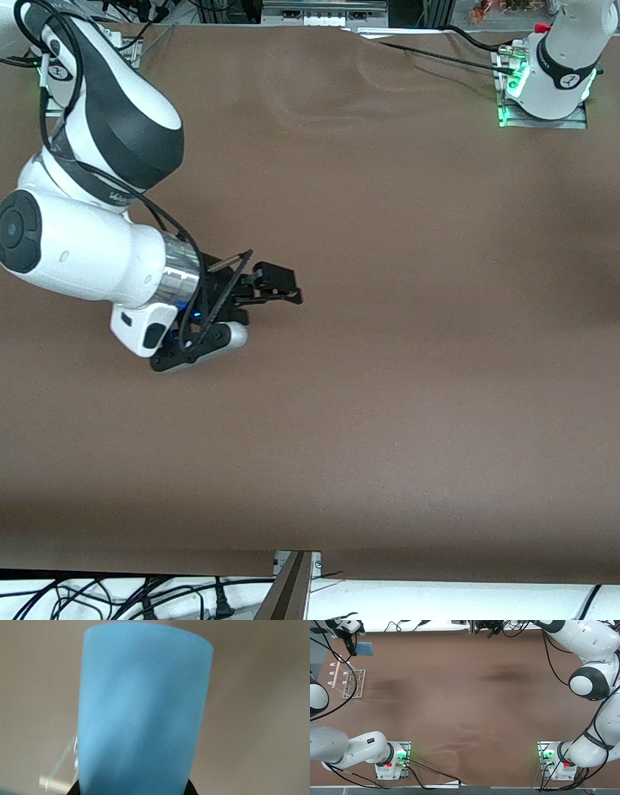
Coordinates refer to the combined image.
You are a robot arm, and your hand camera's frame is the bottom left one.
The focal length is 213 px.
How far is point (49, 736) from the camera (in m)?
0.503
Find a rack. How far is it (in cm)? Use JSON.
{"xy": [59, 767], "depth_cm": 54.2}
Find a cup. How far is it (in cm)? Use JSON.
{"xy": [142, 731], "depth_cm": 10.8}
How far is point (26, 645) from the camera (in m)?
0.412
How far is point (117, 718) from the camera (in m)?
0.106
